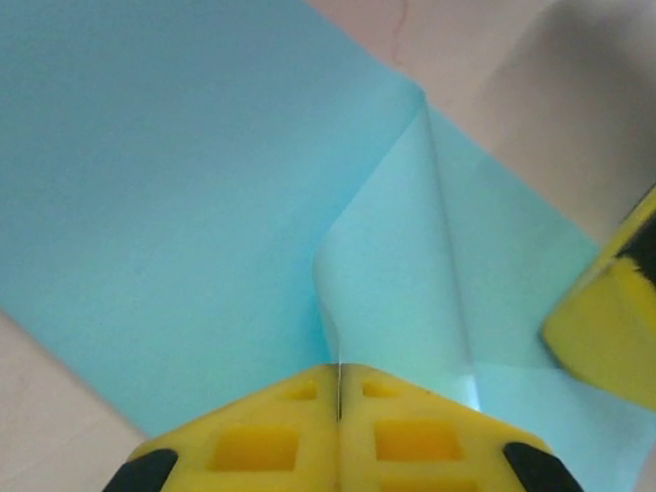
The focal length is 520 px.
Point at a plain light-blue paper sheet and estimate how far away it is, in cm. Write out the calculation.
Pixel: (162, 162)
Edges: (115, 406), (388, 69)
Span in the image = √((388 - 115)² + (406 - 69)²) = 434 px
Real span ≈ 10.0 cm
Depth = focal length × real span / span in the image = 520 × 10.0 / 434 = 12.0 cm
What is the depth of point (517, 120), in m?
0.139
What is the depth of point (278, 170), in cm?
12.2
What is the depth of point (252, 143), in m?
0.123
